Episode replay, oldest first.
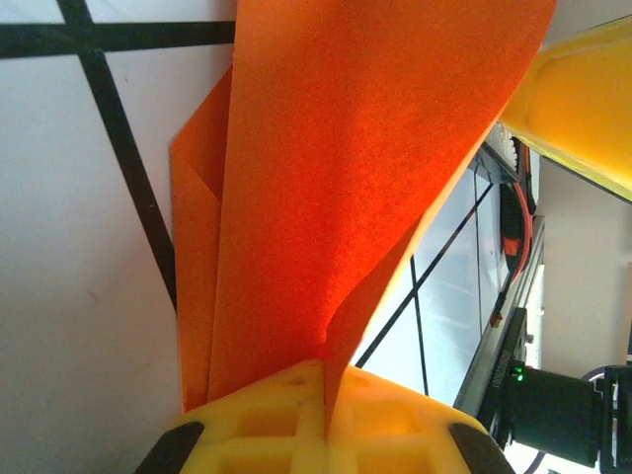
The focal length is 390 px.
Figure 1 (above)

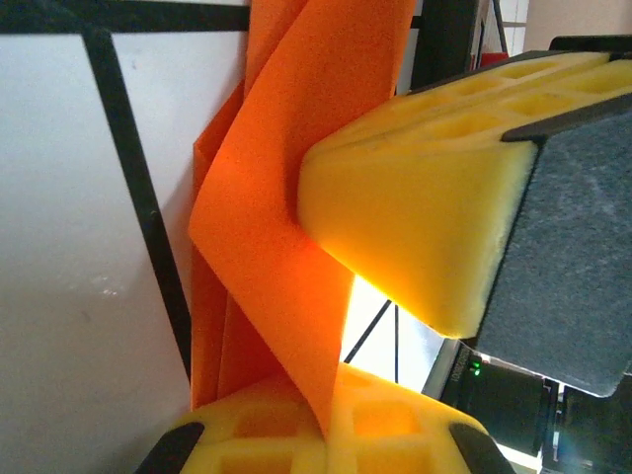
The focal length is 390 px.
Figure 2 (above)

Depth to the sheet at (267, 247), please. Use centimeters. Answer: 7.4 centimetres
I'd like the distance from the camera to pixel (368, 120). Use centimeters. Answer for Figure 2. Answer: 8.1 centimetres
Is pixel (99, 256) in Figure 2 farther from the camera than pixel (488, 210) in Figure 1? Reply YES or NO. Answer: NO
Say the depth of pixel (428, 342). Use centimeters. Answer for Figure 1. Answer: 18.4 centimetres
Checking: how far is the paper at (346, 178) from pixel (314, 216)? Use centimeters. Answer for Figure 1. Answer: 1.1 centimetres
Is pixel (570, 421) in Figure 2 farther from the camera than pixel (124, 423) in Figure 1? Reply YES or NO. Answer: YES
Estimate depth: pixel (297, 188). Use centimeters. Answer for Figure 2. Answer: 7.7 centimetres
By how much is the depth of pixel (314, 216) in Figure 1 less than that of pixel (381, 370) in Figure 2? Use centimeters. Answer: 8.5 centimetres
